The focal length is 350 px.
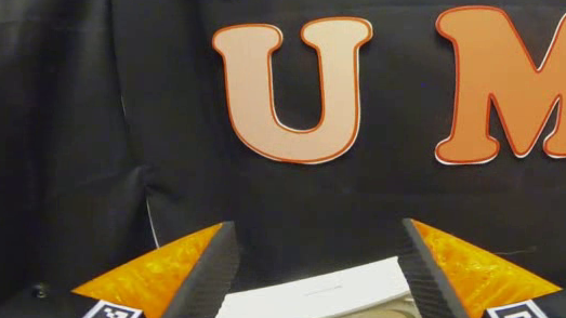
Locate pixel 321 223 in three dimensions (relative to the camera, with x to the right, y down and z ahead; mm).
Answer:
(79, 157, 721)

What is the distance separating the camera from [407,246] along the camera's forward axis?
14.2cm

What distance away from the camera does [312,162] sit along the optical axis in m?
0.69

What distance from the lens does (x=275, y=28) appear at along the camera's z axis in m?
0.63

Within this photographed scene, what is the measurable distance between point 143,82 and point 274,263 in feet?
1.90

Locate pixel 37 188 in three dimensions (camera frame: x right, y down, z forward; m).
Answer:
(-0.492, 0.100, 0.571)

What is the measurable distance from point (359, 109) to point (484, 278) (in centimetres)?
54.5

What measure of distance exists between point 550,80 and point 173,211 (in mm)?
907

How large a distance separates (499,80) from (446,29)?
141mm

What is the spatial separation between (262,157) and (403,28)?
0.41m

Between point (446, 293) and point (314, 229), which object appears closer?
point (446, 293)

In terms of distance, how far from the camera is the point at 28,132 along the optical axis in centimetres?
55.0

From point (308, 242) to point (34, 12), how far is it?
80.6 centimetres

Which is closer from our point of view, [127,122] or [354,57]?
[354,57]

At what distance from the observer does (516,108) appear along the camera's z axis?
1.667 ft

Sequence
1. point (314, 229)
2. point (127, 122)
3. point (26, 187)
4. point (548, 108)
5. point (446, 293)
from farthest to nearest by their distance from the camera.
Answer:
point (127, 122) > point (314, 229) > point (26, 187) > point (548, 108) > point (446, 293)

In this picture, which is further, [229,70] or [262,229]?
[262,229]

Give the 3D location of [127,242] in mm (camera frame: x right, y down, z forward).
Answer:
(-387, 256, 790)

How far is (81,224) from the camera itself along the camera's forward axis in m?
0.67

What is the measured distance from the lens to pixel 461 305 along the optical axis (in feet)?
0.28

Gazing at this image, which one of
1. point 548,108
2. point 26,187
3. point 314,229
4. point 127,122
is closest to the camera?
point 548,108

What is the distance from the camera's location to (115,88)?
2.506 feet

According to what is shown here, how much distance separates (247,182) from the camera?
0.76 meters
